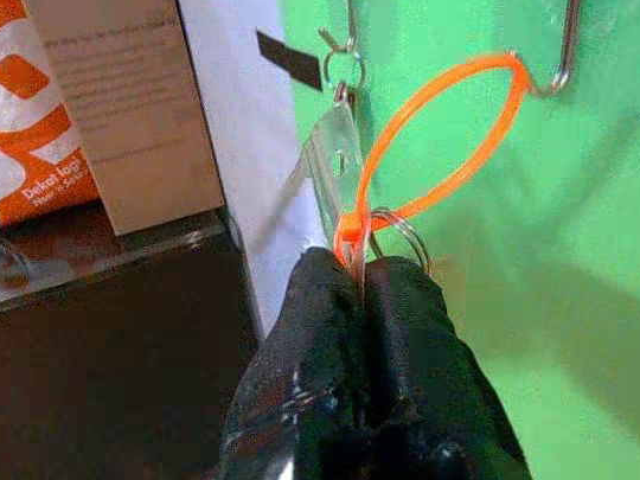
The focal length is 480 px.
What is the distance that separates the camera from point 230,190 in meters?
0.638

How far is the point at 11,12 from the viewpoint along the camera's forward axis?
0.606m

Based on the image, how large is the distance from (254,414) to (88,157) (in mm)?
624

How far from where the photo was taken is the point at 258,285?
67.1cm

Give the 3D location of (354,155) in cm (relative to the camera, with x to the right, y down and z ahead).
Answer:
(0.9, -2.1, 11.9)

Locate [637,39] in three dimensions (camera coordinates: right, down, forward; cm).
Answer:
(6.5, -4.1, 9.7)

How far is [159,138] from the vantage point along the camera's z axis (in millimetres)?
617

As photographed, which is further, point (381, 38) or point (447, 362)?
point (381, 38)

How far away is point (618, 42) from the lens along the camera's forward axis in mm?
100

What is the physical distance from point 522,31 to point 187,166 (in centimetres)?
57.8

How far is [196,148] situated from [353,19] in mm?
480

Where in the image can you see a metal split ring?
(400, 241)

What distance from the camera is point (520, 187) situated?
138mm

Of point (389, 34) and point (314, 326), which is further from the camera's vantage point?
point (389, 34)

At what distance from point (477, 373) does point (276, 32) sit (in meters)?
0.281

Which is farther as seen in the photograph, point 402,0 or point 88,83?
point 88,83

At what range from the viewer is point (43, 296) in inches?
23.48

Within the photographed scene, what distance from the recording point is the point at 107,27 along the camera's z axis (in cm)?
54.3
